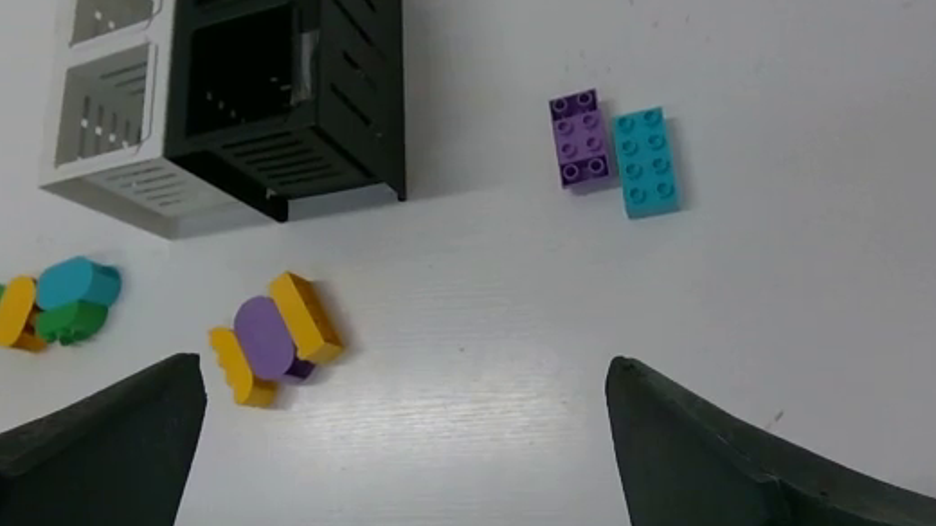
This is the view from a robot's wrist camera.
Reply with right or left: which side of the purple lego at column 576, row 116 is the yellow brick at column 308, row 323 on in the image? Left.
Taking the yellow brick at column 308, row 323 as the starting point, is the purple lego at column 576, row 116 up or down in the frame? Up.
